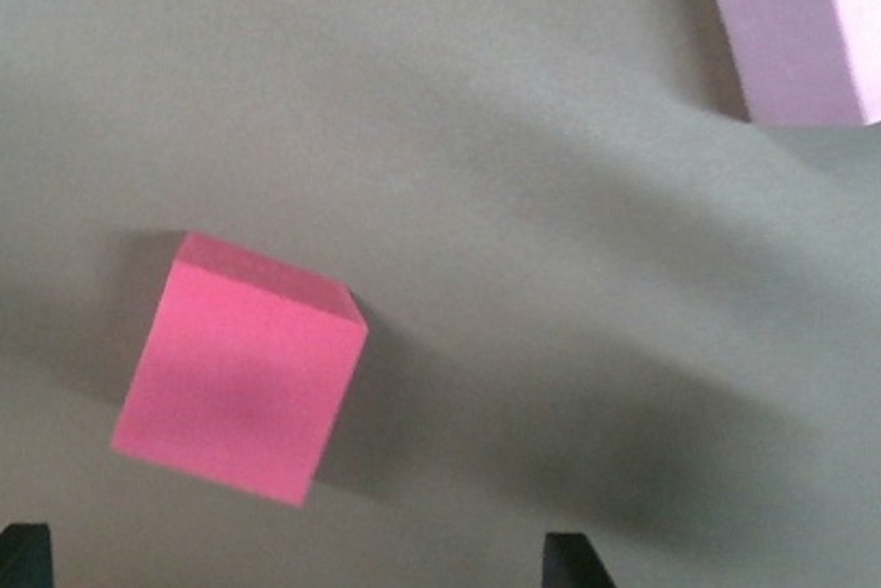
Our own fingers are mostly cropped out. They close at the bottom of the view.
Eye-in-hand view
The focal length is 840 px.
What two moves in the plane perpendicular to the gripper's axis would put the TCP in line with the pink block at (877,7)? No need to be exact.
Right by 7 inches / up by 5 inches
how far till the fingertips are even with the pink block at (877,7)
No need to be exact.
4 inches
